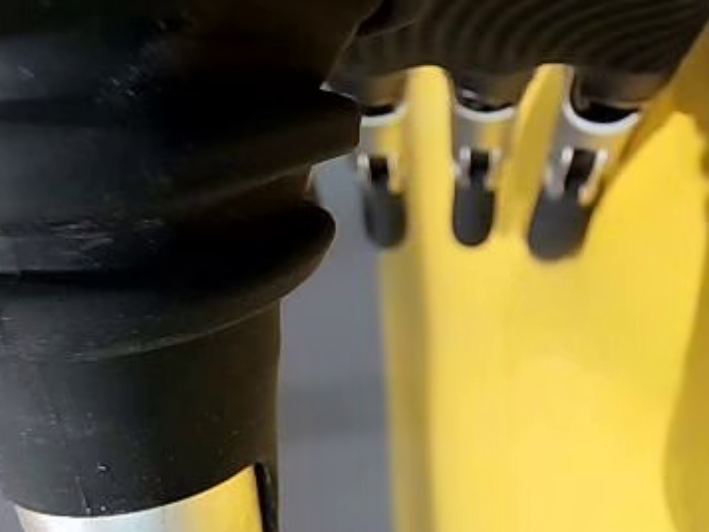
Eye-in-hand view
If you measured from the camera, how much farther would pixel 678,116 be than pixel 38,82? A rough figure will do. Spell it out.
Eighty-seven millimetres.

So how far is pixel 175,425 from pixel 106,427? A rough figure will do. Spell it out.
Seven millimetres.

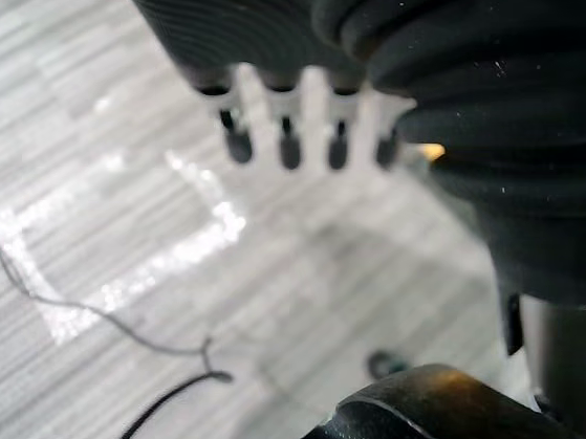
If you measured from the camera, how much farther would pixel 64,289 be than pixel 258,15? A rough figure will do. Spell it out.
Five hundred nine millimetres.

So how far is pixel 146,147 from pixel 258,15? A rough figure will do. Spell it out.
Six hundred eighty-six millimetres.

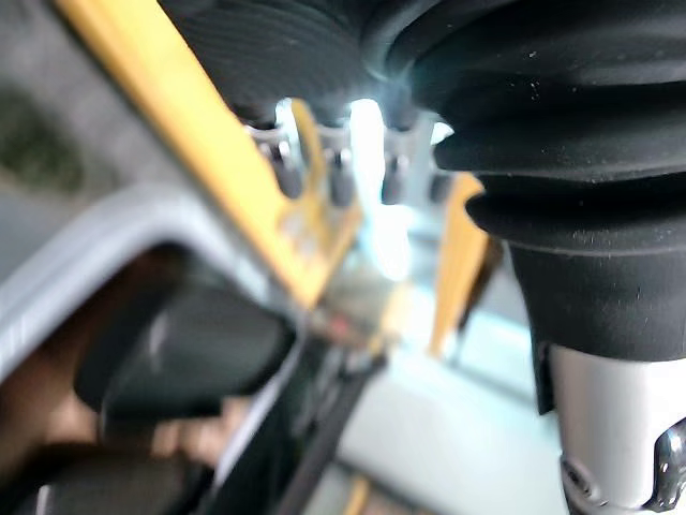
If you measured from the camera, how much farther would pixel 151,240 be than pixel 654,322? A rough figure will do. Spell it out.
One hundred sixty-eight millimetres.

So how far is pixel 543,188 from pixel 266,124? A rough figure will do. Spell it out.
Eighty-nine millimetres.

